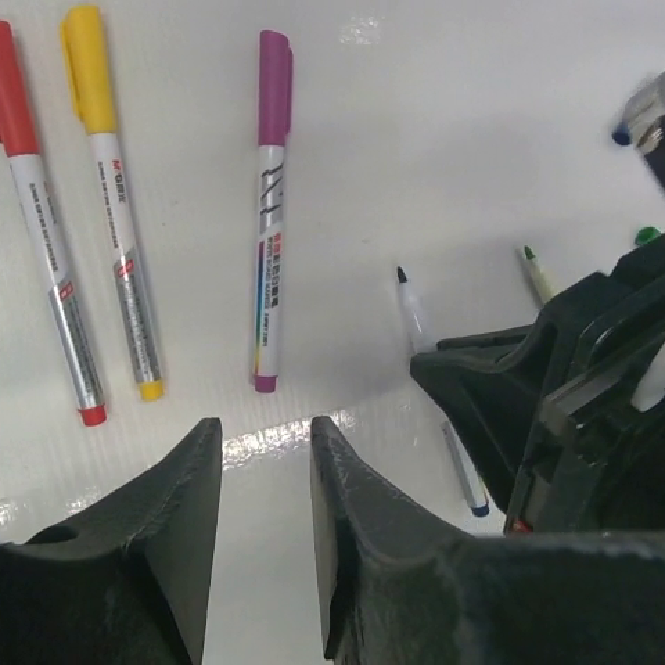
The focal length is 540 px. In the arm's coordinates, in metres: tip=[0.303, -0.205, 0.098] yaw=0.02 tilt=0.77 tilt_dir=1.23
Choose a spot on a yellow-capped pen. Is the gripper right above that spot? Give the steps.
Yellow-capped pen: pixel (85, 47)
Spot straight below the gripper: (210, 373)
Error right in the picture ≈ -0.044 m
Error up in the picture ≈ 0.118 m
Picture right, in the arm's axes = (cos(yaw), sin(yaw)) = (cos(0.02), sin(0.02)) = (1.000, 0.020)
Picture up, in the arm's axes = (-sin(yaw), cos(yaw)) = (-0.020, 1.000)
Move = error right × picture right + error up × picture up = -0.044 × (1.000, 0.020) + 0.118 × (-0.020, 1.000) = (-0.046, 0.117) m
Goal = tip + move = (0.303, -0.205) + (-0.046, 0.117) = (0.257, -0.088) m
Length of the move = √((-0.046)² + 0.117²) = 0.126 m
Lined up (within 0.02 m)? 0.126 ≥ 0.02, so no
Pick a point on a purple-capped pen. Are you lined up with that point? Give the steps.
Purple-capped pen: pixel (276, 56)
Spot straight below the gripper: (210, 373)
Error right in the picture ≈ 0.024 m
Error up in the picture ≈ 0.124 m
Picture right, in the arm's axes = (cos(yaw), sin(yaw)) = (cos(0.02), sin(0.02)) = (1.000, 0.020)
Picture up, in the arm's axes = (-sin(yaw), cos(yaw)) = (-0.020, 1.000)
Move = error right × picture right + error up × picture up = 0.024 × (1.000, 0.020) + 0.124 × (-0.020, 1.000) = (0.022, 0.124) m
Goal = tip + move = (0.303, -0.205) + (0.022, 0.124) = (0.325, -0.081) m
Length of the move = √(0.022² + 0.124²) = 0.126 m
Lined up (within 0.02 m)? 0.126 ≥ 0.02, so no
